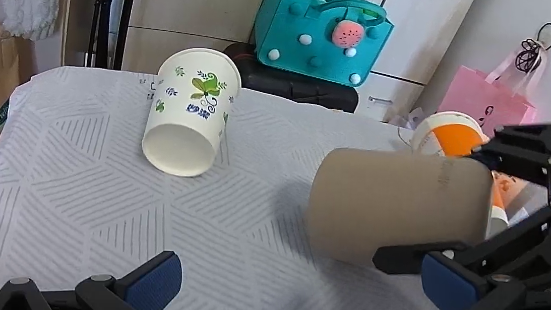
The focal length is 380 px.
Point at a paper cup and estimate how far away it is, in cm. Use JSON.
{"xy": [198, 82], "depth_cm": 25.6}
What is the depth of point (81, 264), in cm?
18.2
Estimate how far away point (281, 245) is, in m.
0.25
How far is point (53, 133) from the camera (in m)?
0.24
